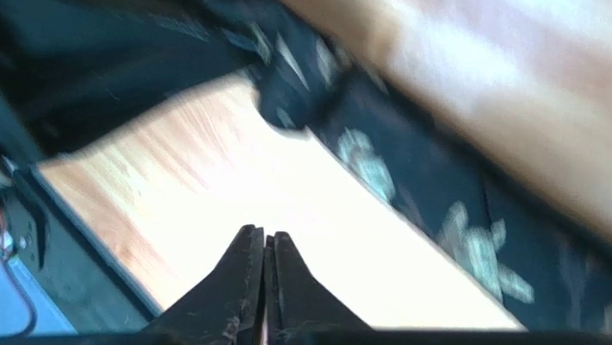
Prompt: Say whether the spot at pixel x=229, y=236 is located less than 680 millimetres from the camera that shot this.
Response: yes

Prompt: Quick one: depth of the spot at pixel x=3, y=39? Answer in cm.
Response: The camera is 14.3 centimetres from the spot at pixel x=3, y=39.

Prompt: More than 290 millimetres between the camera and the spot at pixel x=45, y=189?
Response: yes

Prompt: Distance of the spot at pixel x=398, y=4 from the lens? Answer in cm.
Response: The spot at pixel x=398, y=4 sits about 16.6 centimetres away.

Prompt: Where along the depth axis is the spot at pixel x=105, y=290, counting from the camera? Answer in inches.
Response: I'd estimate 15.9 inches.

